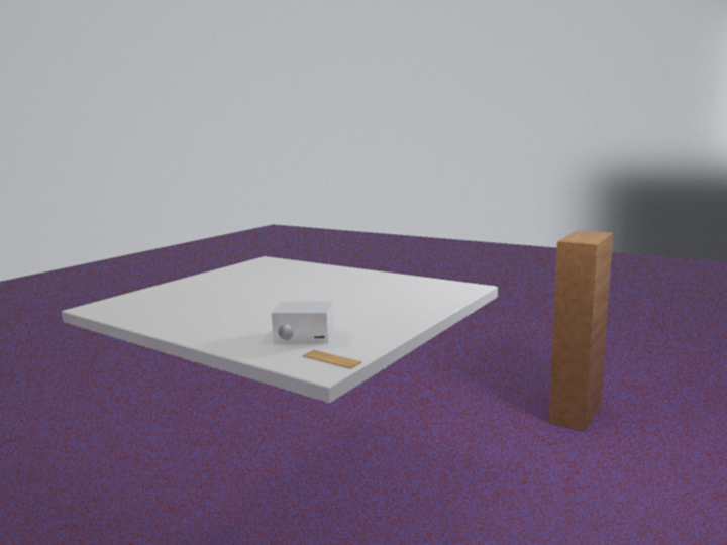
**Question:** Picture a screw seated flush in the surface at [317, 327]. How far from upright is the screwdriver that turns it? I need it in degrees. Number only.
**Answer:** 90

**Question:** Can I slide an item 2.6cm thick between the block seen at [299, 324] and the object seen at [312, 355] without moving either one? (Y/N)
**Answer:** Y

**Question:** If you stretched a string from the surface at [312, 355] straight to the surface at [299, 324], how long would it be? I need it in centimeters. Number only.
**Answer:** 8.8

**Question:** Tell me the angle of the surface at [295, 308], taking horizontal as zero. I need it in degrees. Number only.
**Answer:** 1

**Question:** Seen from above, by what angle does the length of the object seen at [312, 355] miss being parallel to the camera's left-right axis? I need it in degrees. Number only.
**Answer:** 35

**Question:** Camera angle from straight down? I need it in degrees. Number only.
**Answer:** 76

